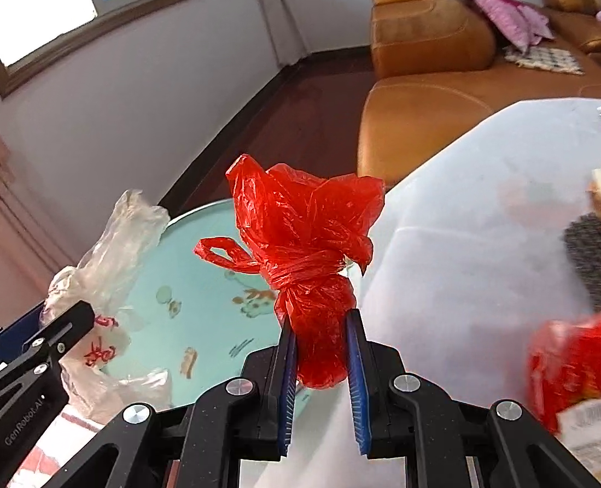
[request] Is it pixel (x=304, y=282) or pixel (x=421, y=155) that's farther from the camera? Answer in a sentence.
[reply] Of pixel (x=304, y=282) and pixel (x=421, y=155), the one with the larger depth is pixel (x=421, y=155).
[request] Is it pixel (x=316, y=11) or pixel (x=239, y=189) that's farther from the camera? Answer in a sentence.
[reply] Of pixel (x=316, y=11) and pixel (x=239, y=189), the one with the larger depth is pixel (x=316, y=11).
[request] Is it pixel (x=101, y=331) or pixel (x=115, y=278) that's farther from the camera? Answer in a sentence.
[reply] Of pixel (x=101, y=331) and pixel (x=115, y=278), the one with the larger depth is pixel (x=115, y=278).
[request] Give me the range from the camera to pixel (x=589, y=131). Answer in a sentence.
[reply] The distance between the camera and pixel (x=589, y=131) comes out to 0.23 m.
[request] What is the direct line distance between pixel (x=101, y=331) and pixel (x=239, y=189)? Answer in a sentence.
[reply] The vector from pixel (x=101, y=331) to pixel (x=239, y=189) has a length of 0.13 m.
[request] How far from pixel (x=421, y=155) is pixel (x=316, y=11)? Answer in a sentence.
[reply] The real-world distance between pixel (x=316, y=11) and pixel (x=421, y=155) is approximately 2.02 m.
